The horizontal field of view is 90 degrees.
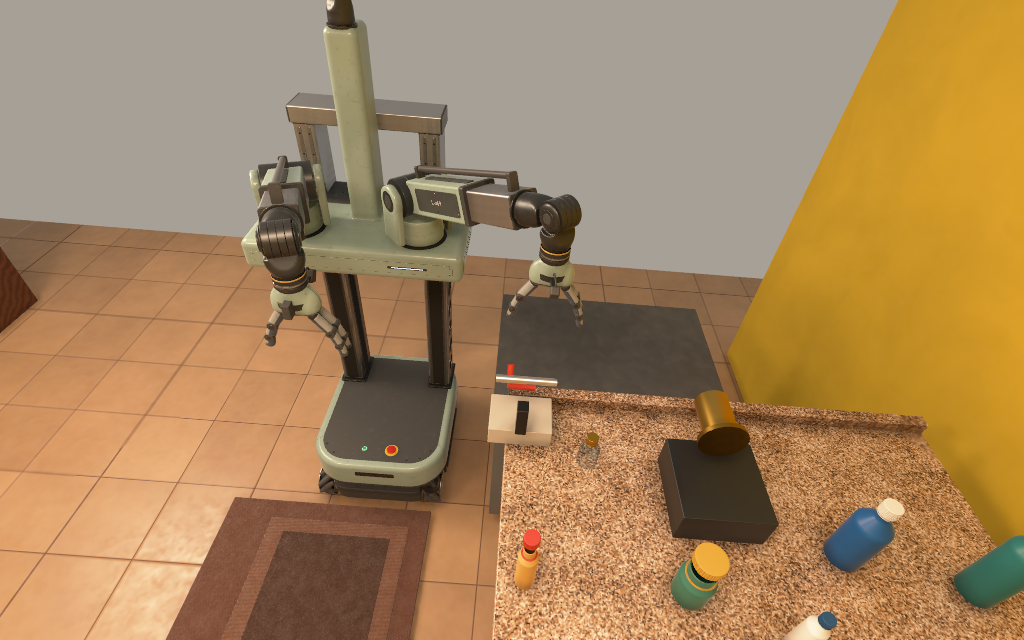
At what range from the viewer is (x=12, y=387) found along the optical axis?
2.30m

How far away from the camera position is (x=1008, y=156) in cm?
125.5

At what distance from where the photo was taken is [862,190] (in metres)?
1.78

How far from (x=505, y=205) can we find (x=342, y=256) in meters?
0.58

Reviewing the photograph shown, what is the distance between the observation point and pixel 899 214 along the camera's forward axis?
159.6cm

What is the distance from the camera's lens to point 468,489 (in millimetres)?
2070

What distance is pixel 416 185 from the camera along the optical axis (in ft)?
4.12

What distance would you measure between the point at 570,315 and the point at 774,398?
1.05 m

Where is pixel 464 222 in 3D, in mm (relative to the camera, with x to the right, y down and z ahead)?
(-106, -217, 1143)

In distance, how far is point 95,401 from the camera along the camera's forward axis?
2270 millimetres

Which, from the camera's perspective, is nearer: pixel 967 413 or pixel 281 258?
pixel 281 258

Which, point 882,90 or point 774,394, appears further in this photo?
point 774,394

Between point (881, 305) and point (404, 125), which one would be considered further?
point (881, 305)

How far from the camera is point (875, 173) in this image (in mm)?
1718

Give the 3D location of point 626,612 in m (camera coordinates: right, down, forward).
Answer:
(0.201, 0.514, 0.905)

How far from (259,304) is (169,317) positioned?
1.427 ft

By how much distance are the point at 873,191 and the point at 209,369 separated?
282.5cm

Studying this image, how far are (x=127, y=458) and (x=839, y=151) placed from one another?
9.904 feet

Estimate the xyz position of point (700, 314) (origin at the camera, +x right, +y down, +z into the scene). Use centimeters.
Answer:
(109.8, -3.2, 299.9)

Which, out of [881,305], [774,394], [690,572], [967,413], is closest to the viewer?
[690,572]

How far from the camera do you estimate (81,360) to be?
2439 mm

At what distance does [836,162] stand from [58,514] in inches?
124.58

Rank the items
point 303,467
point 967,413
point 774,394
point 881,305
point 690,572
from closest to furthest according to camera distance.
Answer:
1. point 690,572
2. point 967,413
3. point 881,305
4. point 303,467
5. point 774,394
